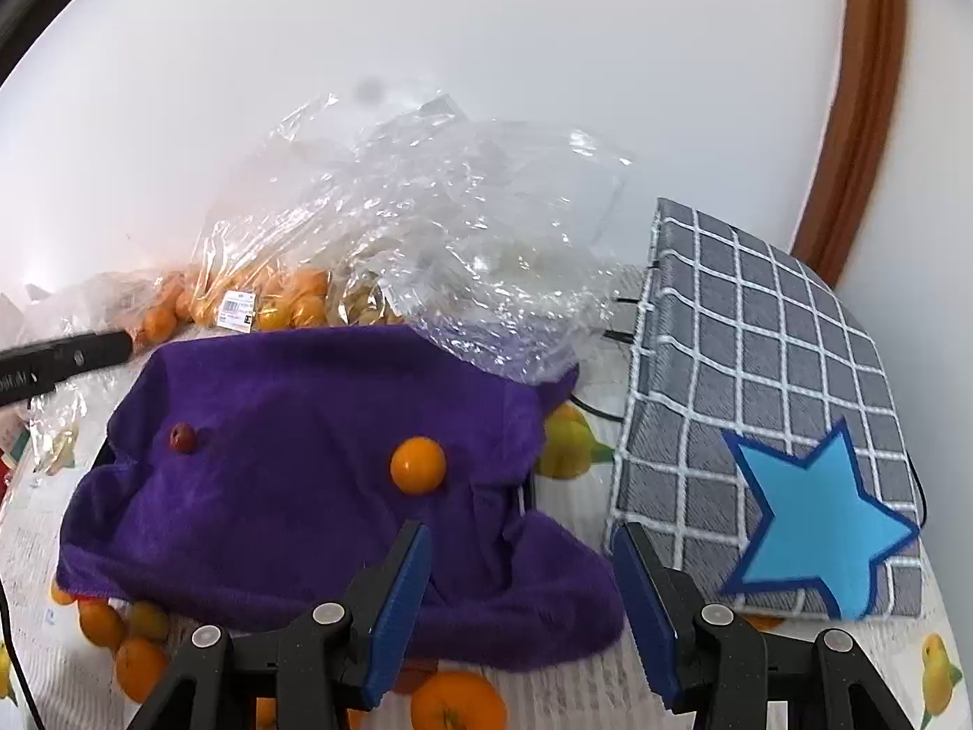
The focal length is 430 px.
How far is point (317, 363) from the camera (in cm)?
30.1
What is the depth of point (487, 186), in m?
0.269
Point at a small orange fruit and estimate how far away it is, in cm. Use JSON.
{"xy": [418, 465], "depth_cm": 23.1}
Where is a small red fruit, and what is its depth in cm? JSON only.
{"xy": [183, 437], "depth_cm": 24.0}
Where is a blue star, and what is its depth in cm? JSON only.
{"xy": [818, 519], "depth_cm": 21.8}
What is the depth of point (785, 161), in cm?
36.6
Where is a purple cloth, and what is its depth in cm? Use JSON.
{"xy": [305, 478], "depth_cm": 24.8}
